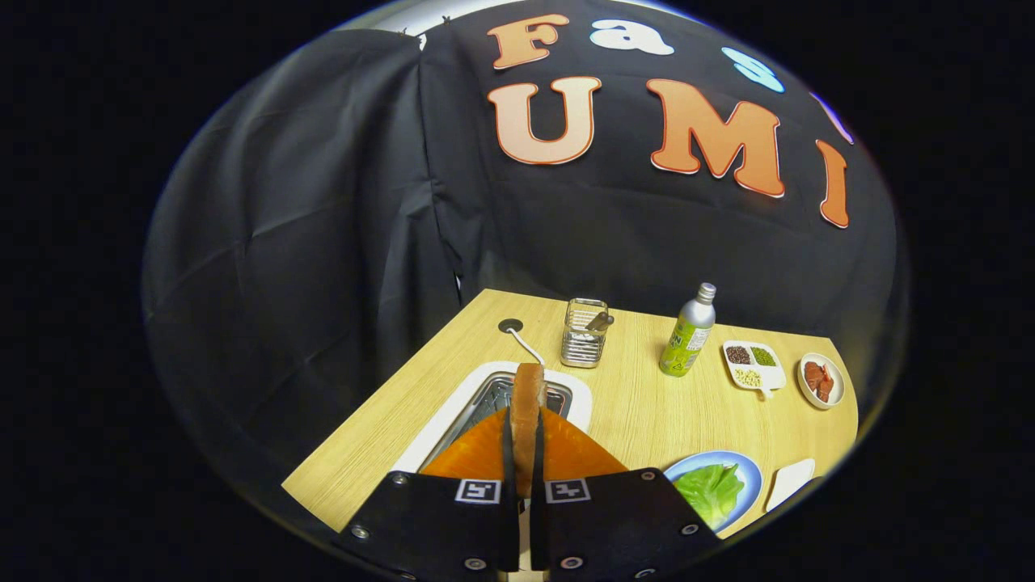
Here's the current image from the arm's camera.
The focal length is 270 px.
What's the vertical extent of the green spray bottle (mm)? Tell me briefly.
It's 195 mm tall.

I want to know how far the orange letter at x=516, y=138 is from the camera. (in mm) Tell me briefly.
About 619 mm.

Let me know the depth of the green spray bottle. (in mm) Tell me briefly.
Depth: 356 mm.

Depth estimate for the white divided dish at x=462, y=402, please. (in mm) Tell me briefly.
I'd estimate 210 mm.

